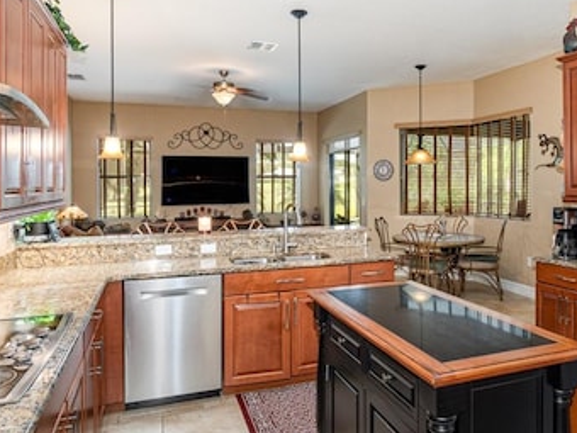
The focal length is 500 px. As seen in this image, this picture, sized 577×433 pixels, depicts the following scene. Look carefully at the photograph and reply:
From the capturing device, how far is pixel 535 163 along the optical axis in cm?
612

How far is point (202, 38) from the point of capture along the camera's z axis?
5465 mm

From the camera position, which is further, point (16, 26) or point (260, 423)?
point (260, 423)

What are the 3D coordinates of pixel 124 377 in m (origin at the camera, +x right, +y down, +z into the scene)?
(-1.02, 1.03, 3.37)

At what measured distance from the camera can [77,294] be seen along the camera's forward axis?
9.11 ft

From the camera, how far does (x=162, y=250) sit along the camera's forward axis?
3.99m

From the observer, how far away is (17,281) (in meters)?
3.20

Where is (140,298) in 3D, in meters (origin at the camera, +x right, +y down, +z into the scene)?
(-0.92, 0.51, 3.32)

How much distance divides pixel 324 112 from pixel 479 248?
15.3 feet

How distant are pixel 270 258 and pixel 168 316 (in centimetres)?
95

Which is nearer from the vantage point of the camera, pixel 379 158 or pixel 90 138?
pixel 379 158

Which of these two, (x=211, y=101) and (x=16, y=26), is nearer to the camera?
(x=16, y=26)

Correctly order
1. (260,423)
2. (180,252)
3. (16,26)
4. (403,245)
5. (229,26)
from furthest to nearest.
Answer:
(403,245) → (229,26) → (180,252) → (260,423) → (16,26)

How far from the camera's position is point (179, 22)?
498cm

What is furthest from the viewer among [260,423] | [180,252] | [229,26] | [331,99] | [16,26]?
[331,99]

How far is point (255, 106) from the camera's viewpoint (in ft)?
32.8

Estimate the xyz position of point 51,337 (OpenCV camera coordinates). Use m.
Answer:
(-0.87, 0.45, 2.01)

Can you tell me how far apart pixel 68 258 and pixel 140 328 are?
2.58 feet

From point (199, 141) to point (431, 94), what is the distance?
478 centimetres

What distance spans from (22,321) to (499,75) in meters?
6.47

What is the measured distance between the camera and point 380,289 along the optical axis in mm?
2565

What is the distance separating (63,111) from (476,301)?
4.89 meters

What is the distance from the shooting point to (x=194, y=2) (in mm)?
4406
